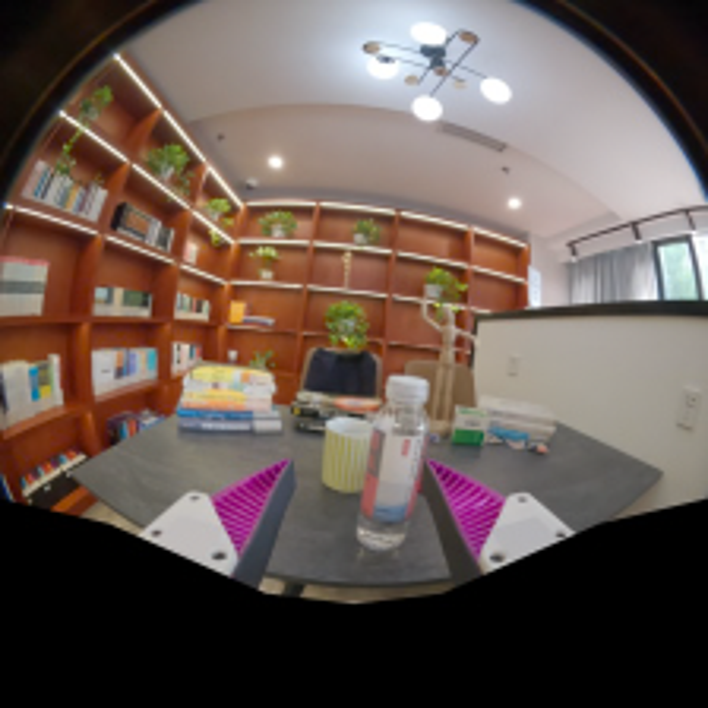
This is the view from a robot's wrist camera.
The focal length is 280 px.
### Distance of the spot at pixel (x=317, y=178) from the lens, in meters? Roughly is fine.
approx. 2.21 m

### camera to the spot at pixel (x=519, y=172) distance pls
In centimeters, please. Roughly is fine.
approx. 151 cm

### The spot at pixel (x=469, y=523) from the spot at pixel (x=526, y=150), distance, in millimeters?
approx. 2125 mm

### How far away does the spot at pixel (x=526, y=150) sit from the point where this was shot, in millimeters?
approx. 1175 mm

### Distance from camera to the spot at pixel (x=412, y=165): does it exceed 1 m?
yes

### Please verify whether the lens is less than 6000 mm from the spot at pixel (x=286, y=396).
yes

